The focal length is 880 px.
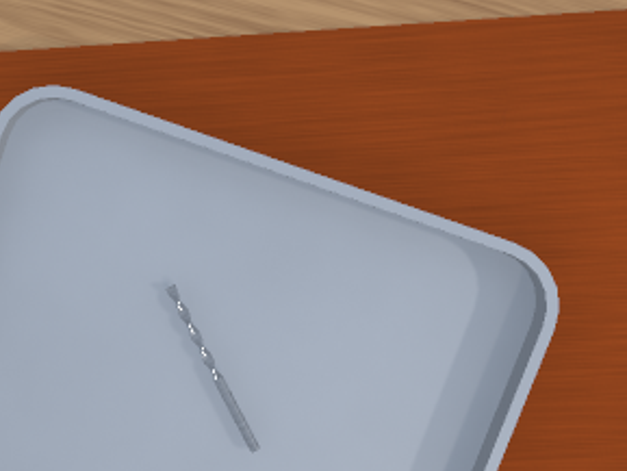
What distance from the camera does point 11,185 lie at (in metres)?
0.27

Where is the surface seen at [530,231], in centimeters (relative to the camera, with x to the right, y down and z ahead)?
(6.6, -0.1, 29.0)

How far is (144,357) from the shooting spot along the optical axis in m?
0.28

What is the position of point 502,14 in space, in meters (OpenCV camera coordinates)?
(0.056, -0.068, 0.284)

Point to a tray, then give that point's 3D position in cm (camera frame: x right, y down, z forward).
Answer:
(137, 437), at (-5.7, 6.6, 28.1)

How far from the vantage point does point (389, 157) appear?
284mm

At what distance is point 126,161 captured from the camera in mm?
273

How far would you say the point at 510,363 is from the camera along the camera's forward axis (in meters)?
0.29

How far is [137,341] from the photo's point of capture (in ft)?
0.91

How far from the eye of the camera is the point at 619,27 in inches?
11.31

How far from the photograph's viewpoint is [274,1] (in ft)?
0.91
